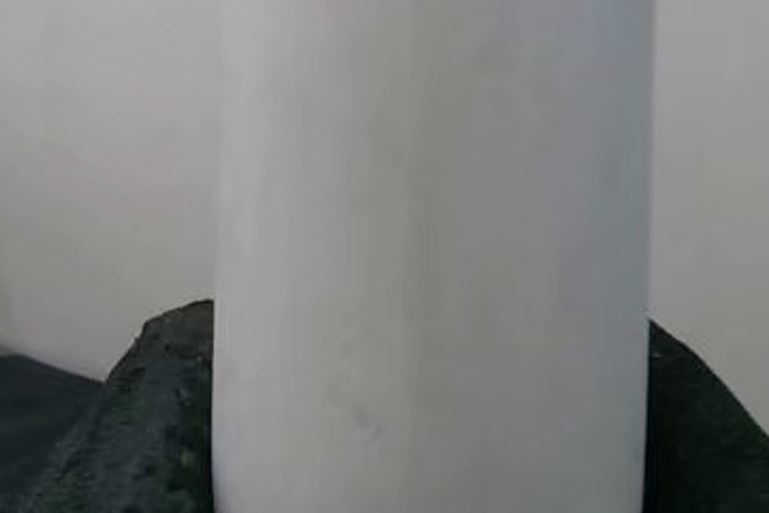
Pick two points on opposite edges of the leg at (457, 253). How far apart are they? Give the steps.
Physical size ≈ 3.1 cm
Endpoints: (219, 249), (649, 258)
Size in the image = sqrt((649 - 219)^2 + (258 - 249)^2) = 430 px
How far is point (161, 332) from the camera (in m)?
0.08
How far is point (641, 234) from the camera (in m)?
0.06
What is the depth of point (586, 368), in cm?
5.9
